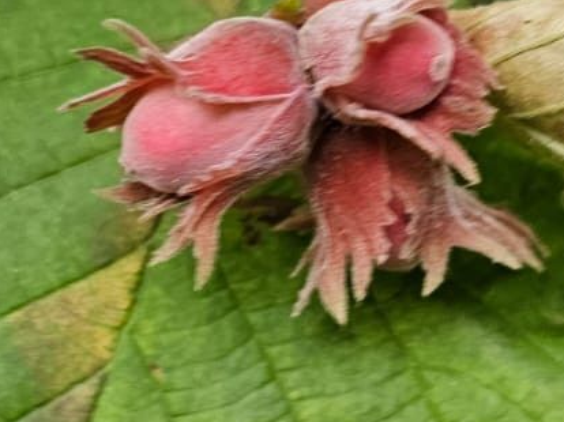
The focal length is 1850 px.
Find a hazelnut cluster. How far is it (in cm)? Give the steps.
Position in the image: (319, 124)
Edges: (66, 104), (487, 124)
Apparent size = √((487 - 66)² + (124 - 104)²) = 421 px
Physical size ≈ 4.8 cm
Depth = focal length × physical size / apparent size = 1850 × 4.8 / 421 = 21.1 cm
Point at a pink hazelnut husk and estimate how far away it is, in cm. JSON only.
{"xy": [403, 49], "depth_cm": 20.9}
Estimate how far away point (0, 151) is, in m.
0.243
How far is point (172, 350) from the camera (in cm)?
23.7
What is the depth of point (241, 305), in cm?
23.9
